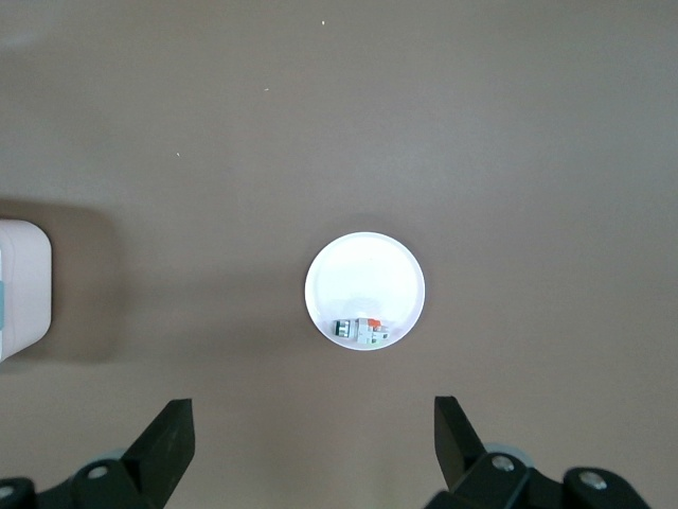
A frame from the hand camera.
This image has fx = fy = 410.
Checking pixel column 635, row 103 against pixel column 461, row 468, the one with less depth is pixel column 461, row 468.
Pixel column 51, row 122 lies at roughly 623 mm from the camera.
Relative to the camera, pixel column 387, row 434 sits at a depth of 675 mm.
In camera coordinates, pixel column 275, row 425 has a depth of 675 mm.
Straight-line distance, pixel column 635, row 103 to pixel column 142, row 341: 851 mm.
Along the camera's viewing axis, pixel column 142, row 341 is 661 mm out.
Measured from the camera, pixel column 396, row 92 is 614 mm away.
